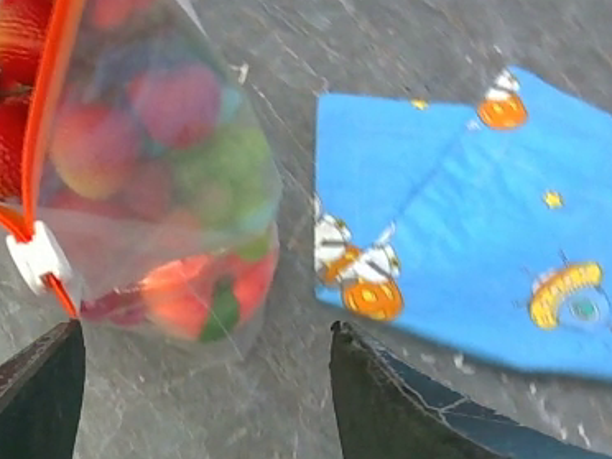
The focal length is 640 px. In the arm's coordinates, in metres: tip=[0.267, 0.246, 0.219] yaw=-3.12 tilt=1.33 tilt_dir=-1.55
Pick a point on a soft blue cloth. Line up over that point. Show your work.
Soft blue cloth: at (602, 206)
Going straight down, the gripper lands at: (203, 457)
Offset right in the image ≈ 0.241 m
Offset up in the image ≈ 0.143 m
Image right, in the arm's axes = (cos(yaw), sin(yaw)) = (cos(-3.12), sin(-3.12)) = (-1.000, -0.022)
Image up, in the arm's axes = (-sin(yaw), cos(yaw)) = (0.022, -1.000)
Move = offset right * image right + offset up * image up = 0.241 * (-1.000, -0.022) + 0.143 * (0.022, -1.000) = (-0.238, -0.148) m
Goal = tip + move = (0.267, 0.246) + (-0.238, -0.148) = (0.029, 0.098) m
Length of the move = sqrt((-0.238)^2 + (-0.148)^2) = 0.280 m
Lined up before moving (within 0.02 m)? 0.280 >= 0.02, so no
